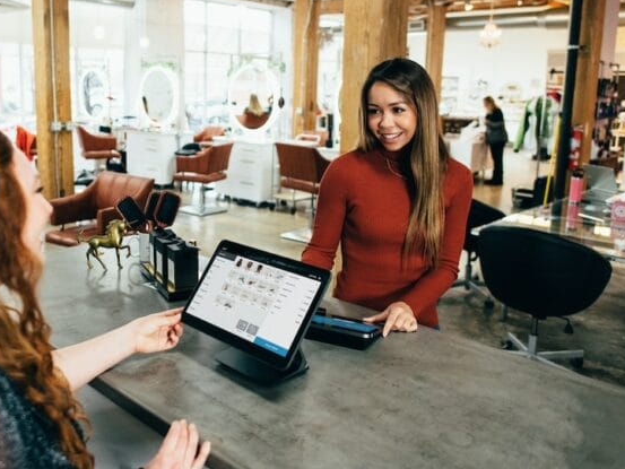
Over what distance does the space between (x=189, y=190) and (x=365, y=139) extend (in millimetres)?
8651

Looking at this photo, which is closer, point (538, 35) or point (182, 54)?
point (182, 54)

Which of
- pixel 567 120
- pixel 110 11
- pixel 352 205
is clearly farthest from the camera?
pixel 110 11

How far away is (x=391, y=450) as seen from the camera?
4.15 ft

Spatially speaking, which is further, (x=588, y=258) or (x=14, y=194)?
(x=588, y=258)

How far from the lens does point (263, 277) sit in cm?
159

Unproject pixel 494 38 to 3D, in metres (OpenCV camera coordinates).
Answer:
(2.99, -3.26, 11.52)

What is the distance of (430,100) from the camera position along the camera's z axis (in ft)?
7.08

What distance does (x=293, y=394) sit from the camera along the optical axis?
147 cm

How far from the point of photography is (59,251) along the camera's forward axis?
110 inches

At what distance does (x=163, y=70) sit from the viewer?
457 inches

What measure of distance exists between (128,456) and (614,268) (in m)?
6.07

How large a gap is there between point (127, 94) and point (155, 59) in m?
2.06

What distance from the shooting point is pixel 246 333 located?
5.13 feet

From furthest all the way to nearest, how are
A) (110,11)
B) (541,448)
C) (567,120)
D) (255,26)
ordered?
(255,26), (110,11), (567,120), (541,448)

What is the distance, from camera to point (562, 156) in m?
7.31

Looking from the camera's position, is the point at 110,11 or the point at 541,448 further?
the point at 110,11

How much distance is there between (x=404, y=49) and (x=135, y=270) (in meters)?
2.34

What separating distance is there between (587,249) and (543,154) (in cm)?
1227

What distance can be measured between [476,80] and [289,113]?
760cm

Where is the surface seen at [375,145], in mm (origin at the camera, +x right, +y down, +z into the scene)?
(206, -297, 2247)

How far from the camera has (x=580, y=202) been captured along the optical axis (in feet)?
16.8

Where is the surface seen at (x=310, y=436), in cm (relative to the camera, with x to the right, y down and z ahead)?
(-1, 40, 129)
